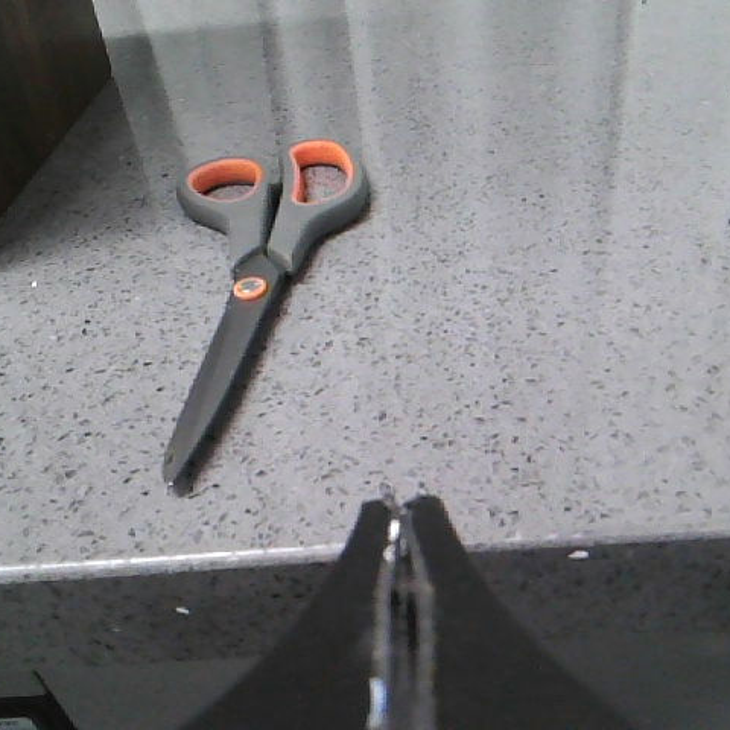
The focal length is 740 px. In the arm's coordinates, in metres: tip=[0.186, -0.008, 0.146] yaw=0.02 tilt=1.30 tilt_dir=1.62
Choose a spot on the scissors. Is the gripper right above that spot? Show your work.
Scissors: at (271, 228)
Spot straight below the gripper: (428, 695)
Offset right in the picture ≈ -0.050 m
Offset up in the picture ≈ 0.182 m
Picture right, in the arm's axes = (cos(yaw), sin(yaw)) = (cos(0.02), sin(0.02)) = (1.000, 0.020)
Picture up, in the arm's axes = (-sin(yaw), cos(yaw)) = (-0.020, 1.000)
Move = offset right * picture right + offset up * picture up = -0.050 * (1.000, 0.020) + 0.182 * (-0.020, 1.000) = (-0.054, 0.181) m
Target = tip + move = (0.186, -0.008) + (-0.054, 0.181) = (0.132, 0.173) m
Length of the move = sqrt((-0.054)^2 + 0.181^2) = 0.189 m
Lined up (within 0.02 m)? 0.189 >= 0.02, so no
